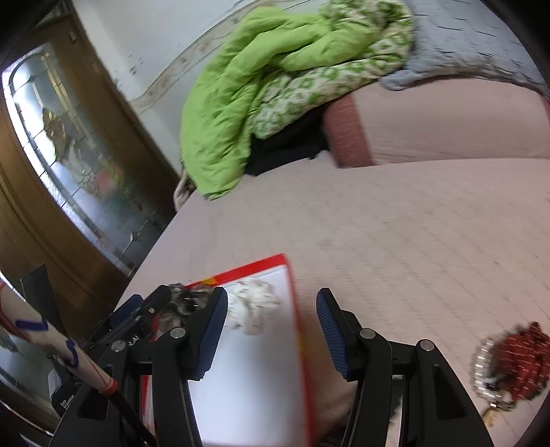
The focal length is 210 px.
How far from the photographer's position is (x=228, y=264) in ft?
1.247

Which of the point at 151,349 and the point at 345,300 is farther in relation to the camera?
the point at 345,300

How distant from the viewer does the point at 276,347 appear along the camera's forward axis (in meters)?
0.222

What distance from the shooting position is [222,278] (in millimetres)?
323

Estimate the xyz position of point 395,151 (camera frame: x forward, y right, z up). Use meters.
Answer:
(0.390, 0.281, 0.193)

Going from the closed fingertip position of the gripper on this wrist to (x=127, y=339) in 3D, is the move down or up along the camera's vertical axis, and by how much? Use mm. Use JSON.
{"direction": "down", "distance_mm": 40}

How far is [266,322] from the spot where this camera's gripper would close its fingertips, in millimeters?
144

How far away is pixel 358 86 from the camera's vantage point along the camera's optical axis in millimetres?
359

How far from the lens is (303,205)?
0.410m

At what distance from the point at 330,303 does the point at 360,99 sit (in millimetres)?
471

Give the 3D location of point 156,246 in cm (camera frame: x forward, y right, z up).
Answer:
(60.8, -36.9, -3.2)

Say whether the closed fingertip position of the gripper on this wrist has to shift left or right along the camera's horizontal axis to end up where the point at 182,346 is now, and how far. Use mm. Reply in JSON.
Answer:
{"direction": "left", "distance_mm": 35}

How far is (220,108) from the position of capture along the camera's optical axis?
50.1 cm

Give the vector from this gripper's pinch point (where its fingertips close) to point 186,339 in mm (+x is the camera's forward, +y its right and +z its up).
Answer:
(-58, -34, -4)

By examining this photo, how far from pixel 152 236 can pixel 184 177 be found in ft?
1.332

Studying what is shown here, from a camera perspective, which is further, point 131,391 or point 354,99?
point 354,99

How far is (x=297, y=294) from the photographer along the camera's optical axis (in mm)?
274

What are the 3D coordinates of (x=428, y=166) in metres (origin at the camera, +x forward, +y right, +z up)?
(0.329, 0.328, 0.144)

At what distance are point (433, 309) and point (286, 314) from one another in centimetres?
18.0

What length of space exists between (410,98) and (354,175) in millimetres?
236

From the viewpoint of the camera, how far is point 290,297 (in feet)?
0.875

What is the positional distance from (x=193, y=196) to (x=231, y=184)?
0.211 meters

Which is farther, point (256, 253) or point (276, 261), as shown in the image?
point (256, 253)

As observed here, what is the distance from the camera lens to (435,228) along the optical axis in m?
0.236

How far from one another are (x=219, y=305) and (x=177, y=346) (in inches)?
1.51

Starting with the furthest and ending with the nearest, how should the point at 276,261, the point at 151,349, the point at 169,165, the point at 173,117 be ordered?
the point at 169,165 > the point at 173,117 > the point at 276,261 > the point at 151,349

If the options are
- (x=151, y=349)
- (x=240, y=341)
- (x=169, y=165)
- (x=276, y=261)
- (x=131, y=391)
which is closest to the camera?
(x=131, y=391)
